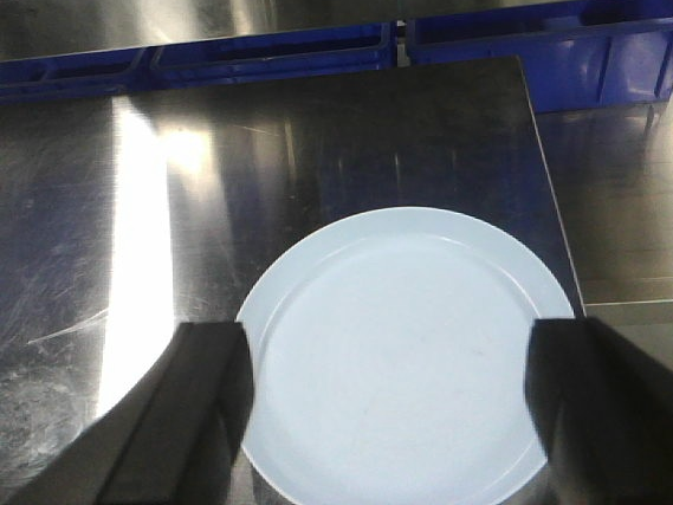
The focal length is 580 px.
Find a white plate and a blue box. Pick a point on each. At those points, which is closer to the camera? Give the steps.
White plate: pixel (387, 327), depth ≈ 33.4 cm
Blue box: pixel (227, 54), depth ≈ 108.4 cm
Compare the depths: 33.4 < 108.4
Answer: white plate
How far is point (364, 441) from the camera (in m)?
0.290
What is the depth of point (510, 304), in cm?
33.3
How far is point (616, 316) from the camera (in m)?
0.807
